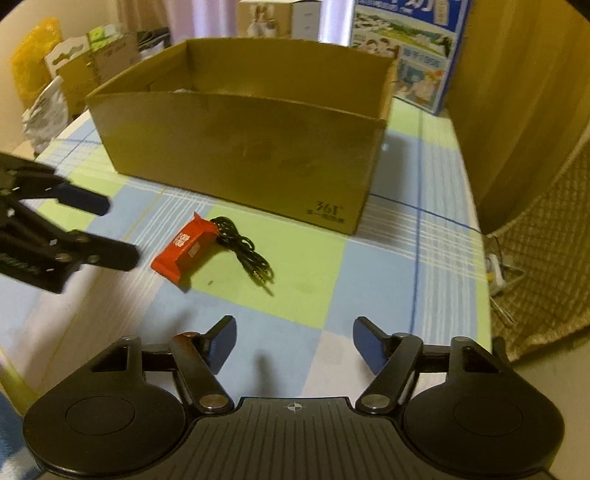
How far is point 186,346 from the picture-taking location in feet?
0.28

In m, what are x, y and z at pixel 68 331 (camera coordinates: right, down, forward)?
(-0.218, 0.074, 0.192)

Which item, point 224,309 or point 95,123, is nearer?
point 224,309

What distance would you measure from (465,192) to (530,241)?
1.604 ft

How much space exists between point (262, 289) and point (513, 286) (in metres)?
0.73

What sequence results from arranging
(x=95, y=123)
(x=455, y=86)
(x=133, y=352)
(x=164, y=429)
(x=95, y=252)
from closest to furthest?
(x=164, y=429)
(x=133, y=352)
(x=95, y=252)
(x=95, y=123)
(x=455, y=86)

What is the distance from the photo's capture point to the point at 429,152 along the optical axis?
371 millimetres

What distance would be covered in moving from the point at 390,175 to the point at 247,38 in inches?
11.26

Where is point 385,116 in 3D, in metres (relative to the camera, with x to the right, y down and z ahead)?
(0.064, -0.098, 0.170)

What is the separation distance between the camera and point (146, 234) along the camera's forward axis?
0.26 meters

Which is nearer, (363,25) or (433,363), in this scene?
(433,363)

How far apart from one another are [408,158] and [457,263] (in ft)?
0.58

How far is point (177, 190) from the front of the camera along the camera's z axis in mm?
301

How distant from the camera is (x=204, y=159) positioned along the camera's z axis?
0.813 feet

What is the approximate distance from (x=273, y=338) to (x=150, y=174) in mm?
245

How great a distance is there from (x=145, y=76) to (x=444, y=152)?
469 millimetres

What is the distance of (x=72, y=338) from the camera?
0.620 ft

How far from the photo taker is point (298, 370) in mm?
195

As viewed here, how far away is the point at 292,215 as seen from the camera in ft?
0.90

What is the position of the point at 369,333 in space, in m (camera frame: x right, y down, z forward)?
(0.032, 0.034, 0.112)

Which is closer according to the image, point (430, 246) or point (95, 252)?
point (95, 252)

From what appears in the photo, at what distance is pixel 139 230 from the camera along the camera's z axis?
0.871 ft

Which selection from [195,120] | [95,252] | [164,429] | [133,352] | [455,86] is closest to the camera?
[164,429]
